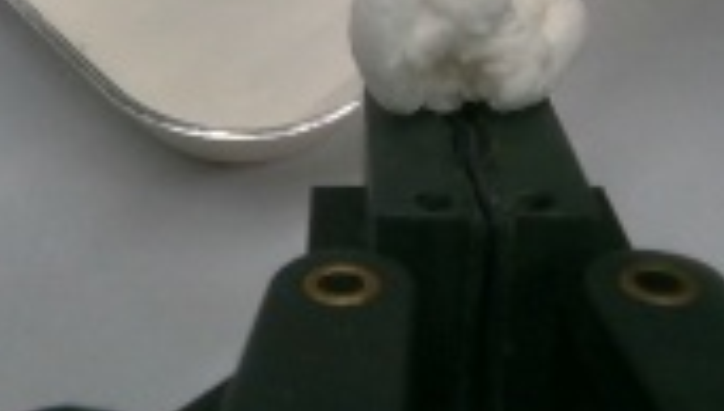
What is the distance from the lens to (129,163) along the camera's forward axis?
16.5cm

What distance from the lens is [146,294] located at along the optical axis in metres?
0.15

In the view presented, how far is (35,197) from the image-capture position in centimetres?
15.9

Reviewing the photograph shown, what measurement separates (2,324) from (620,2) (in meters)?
0.14

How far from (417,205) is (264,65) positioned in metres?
0.10

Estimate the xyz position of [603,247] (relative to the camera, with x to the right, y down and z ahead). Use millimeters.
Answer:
(20, 3, 79)

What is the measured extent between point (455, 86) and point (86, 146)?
3.63 inches

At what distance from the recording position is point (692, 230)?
0.17m

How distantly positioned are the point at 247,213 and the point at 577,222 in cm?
9.3

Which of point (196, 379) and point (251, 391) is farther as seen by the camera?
point (196, 379)

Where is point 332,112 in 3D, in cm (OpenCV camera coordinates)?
(-0.5, -1.6, 15.5)

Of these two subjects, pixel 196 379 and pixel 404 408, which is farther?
pixel 196 379

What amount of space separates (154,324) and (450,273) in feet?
0.27

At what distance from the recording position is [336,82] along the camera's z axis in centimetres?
17.8

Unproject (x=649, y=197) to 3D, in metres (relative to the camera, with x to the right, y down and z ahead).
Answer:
(0.054, -0.002, 0.176)

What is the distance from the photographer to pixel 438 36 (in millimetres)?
90

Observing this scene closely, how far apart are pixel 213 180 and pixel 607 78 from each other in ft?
0.28

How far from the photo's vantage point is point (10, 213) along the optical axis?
157 mm

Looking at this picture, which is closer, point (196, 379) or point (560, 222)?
point (560, 222)

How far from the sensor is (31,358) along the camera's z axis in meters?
0.14

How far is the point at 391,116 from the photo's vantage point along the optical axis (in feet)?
0.32
